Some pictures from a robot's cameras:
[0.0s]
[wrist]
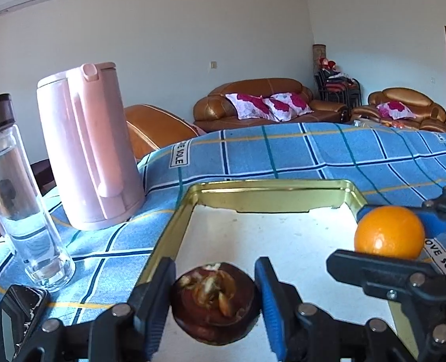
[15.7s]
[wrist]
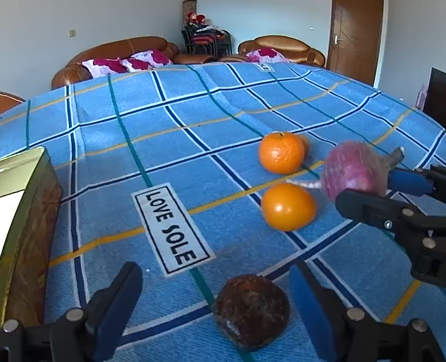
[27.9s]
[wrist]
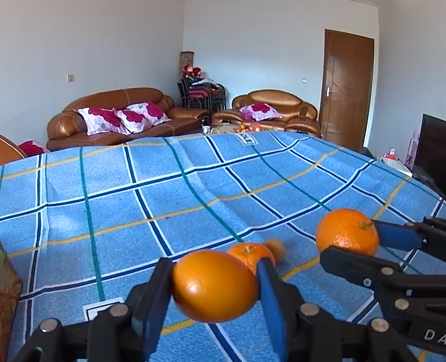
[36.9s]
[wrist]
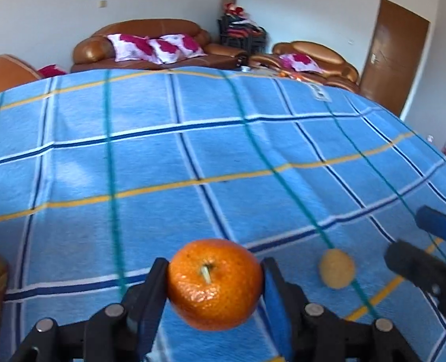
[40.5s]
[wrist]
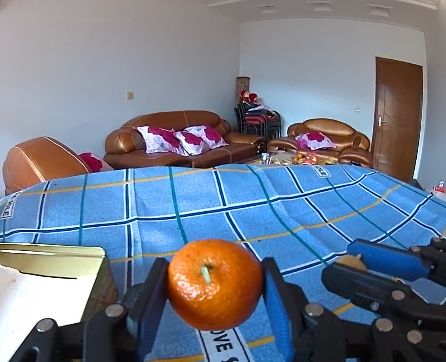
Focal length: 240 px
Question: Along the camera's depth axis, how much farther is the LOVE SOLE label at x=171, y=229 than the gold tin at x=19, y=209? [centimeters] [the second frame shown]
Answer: approx. 5.6 cm

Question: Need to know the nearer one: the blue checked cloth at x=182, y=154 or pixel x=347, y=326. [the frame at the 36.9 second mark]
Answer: pixel x=347, y=326

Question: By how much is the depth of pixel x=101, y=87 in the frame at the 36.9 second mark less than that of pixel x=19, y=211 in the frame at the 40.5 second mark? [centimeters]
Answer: 5.7 cm

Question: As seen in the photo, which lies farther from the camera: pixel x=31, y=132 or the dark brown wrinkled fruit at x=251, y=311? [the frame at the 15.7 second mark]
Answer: pixel x=31, y=132

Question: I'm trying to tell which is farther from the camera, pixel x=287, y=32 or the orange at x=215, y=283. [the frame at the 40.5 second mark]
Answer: pixel x=287, y=32

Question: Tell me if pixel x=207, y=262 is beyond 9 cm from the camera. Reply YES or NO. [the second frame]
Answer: YES

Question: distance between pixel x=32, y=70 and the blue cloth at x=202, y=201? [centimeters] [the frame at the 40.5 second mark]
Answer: approx. 243.5 cm

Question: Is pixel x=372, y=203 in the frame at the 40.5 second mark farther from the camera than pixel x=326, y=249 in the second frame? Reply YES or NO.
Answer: YES

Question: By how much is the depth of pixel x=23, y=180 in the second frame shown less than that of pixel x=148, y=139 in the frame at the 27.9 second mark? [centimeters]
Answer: 21.4 cm

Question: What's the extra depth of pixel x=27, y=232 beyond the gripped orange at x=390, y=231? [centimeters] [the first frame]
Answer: approx. 9.0 cm

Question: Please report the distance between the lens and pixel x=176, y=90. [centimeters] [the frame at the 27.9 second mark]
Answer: approx. 420.6 cm

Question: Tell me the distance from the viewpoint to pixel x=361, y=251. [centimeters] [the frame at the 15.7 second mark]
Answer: approx. 16.0 cm

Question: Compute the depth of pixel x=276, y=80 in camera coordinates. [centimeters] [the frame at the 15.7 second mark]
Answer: approx. 45.8 cm

